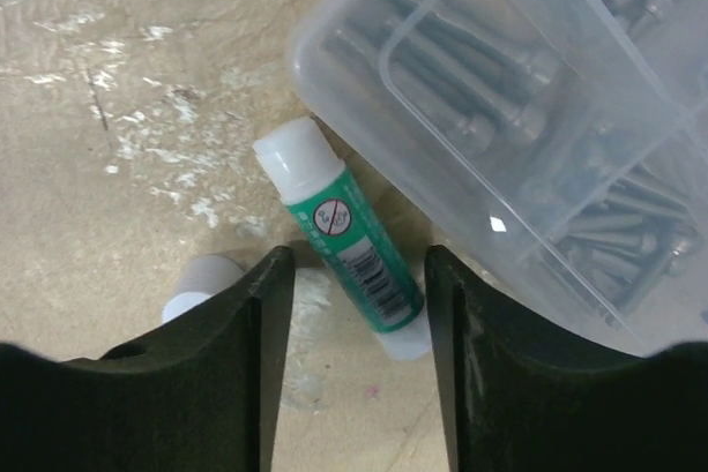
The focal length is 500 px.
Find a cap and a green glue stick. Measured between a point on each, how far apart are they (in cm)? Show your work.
Cap: at (299, 160), depth ~ 12.6 cm
Green glue stick: at (320, 192), depth ~ 12.7 cm
Offset in the image plane ~ 0.9 cm
Depth offset = 12.7 - 12.6 = 0.1 cm
Distance = sqrt(offset in the image plane**2 + depth offset**2) = sqrt(0.9**2 + 0.1**2) = 0.9 cm
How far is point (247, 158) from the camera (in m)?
0.14
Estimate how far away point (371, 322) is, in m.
0.15
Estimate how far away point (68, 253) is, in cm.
14.9
